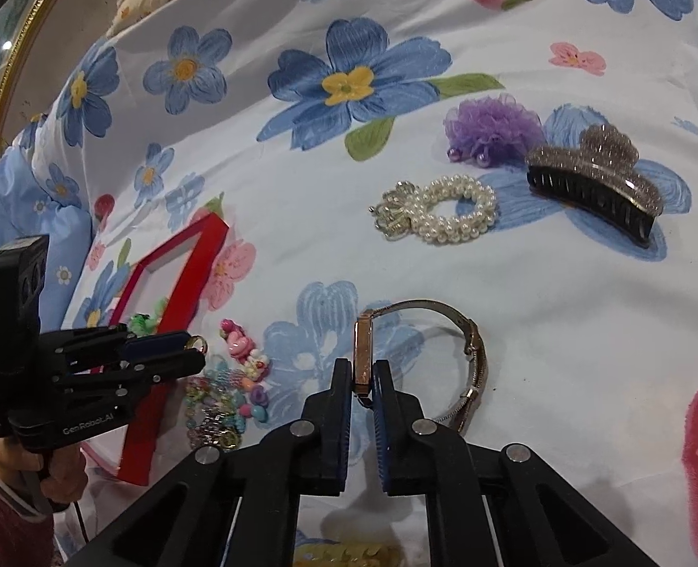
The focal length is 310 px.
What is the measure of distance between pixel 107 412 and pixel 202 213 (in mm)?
323

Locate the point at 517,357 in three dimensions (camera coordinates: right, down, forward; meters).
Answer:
(0.077, 0.034, 0.124)

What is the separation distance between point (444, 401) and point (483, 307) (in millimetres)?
51

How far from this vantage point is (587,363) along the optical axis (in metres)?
0.104

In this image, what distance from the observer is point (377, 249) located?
0.655 ft

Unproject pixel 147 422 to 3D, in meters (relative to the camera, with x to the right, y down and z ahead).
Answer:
(-0.161, 0.109, 0.189)

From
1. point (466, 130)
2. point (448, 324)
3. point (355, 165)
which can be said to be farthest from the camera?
point (355, 165)

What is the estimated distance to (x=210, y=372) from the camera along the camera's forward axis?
8.33 inches

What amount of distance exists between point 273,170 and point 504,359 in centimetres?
30.6

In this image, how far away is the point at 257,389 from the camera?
0.594 feet

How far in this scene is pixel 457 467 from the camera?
58 mm

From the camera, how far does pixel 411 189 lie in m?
0.214

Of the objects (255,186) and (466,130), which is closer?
(466,130)

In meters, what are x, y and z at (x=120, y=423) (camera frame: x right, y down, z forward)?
(-0.121, 0.072, 0.116)

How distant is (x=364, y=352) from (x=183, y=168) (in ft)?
1.694

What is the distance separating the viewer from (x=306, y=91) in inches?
15.36

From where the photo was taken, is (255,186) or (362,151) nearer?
(362,151)

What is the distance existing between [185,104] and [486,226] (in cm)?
52.9

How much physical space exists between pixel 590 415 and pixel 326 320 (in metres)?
0.153

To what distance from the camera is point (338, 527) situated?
0.108m

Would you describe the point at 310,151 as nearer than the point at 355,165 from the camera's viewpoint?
No

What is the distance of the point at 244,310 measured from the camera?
0.232 m

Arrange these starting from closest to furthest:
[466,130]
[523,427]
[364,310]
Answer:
[523,427] → [364,310] → [466,130]
